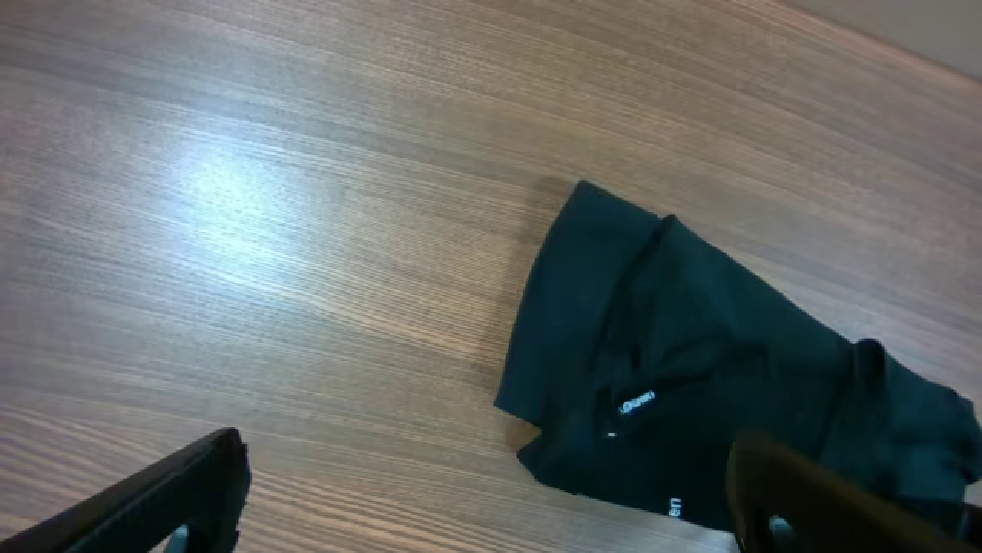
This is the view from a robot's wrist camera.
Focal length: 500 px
[request] In the frame, is the black fabric at (660, 337) right or left of the jaws? Answer in JSON.
[reply] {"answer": "right"}
[request] quick one: gripper goes right, does it move away from the white logo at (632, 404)? Answer in JSON.
[reply] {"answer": false}
